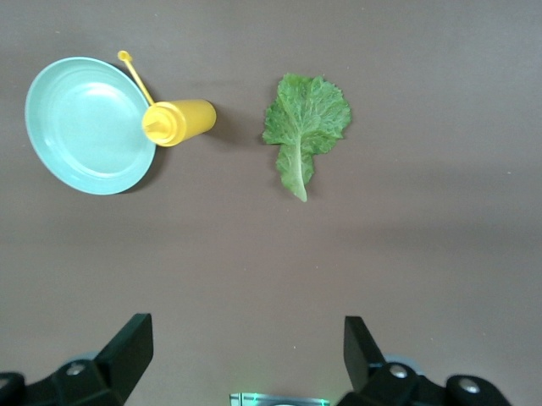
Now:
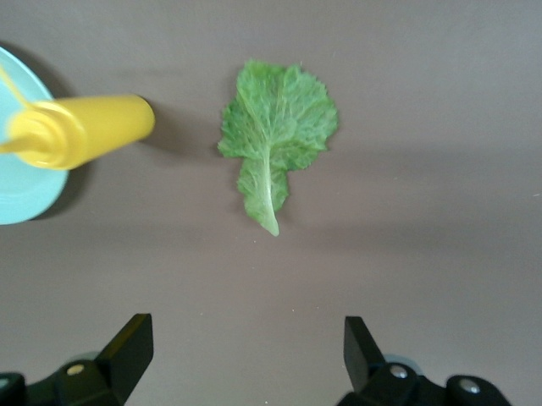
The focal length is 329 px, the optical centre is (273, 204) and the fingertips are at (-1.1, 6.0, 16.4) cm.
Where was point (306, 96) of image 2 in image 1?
[327, 98]
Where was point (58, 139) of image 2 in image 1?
[172, 124]
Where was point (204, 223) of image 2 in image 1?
[249, 195]
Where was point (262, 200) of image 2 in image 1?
[295, 175]
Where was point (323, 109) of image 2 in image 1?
[340, 108]
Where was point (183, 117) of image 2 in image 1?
[236, 115]
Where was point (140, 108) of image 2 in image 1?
[207, 109]
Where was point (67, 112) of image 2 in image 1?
[175, 108]
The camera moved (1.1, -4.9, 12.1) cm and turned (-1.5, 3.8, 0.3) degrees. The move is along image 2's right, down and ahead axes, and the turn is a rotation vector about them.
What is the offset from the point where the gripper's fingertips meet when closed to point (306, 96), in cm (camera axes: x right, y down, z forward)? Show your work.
In image 1: (327, 98)
Lens distortion: small
With the camera's turn undone = (327, 98) rotated by (1.5, -3.8, -0.3) degrees = (305, 89)
Parallax in y = 89 − 96 = -7 px, too small to triangulate
Depth ≈ 32.8 cm
Right of the camera = (x − centre x) × depth / focal length = (306 − 273) × 32.8 / 329 = 3.3 cm
Down from the camera = (y − centre y) × depth / focal length = (96 − 204) × 32.8 / 329 = -10.8 cm
From the fingertips = (right, down, depth) − fingertips = (3.3, -10.8, 32.8) − (-1.1, 6.0, 16.4) = (4.4, -16.8, 16.4) cm
Between the fingers? no
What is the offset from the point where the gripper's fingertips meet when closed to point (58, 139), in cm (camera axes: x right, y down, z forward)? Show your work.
In image 1: (172, 124)
Lens distortion: small
With the camera's turn undone = (172, 124) rotated by (1.5, -3.8, -0.3) degrees = (146, 113)
Parallax in x = 146 − 58 = 88 px
Pixels from centre = 146 − 273 = -127 px
Depth = (focal length × move right − pixels from centre × move ahead) / parallax = (329 × 1.1 − (-127) × 12.1) / 88 = (361.9 − (-1536.7)) / 88 = 1898.6 / 88 = 21.6 cm
Right of the camera ≈ -14.3 cm
Down from the camera ≈ -4.4 cm
From the fingertips = (right, down, depth) − fingertips = (-14.3, -4.4, 21.6) − (-1.1, 6.0, 16.4) = (-13.2, -10.4, 5.2) cm
Between the fingers? no
